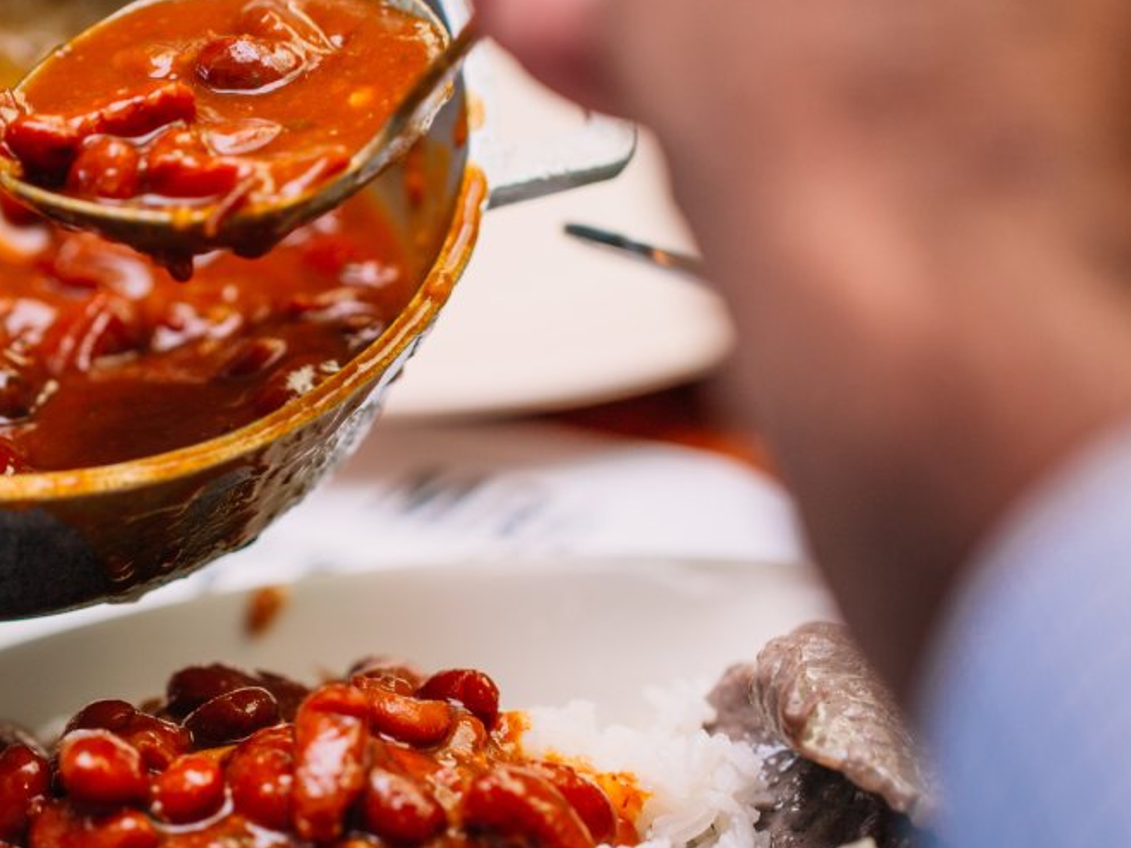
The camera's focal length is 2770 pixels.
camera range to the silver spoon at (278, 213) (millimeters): 364
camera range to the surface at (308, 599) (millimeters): 491
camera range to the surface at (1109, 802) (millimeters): 269
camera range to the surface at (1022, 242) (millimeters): 274
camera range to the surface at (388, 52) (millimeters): 394
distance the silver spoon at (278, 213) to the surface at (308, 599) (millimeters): 138
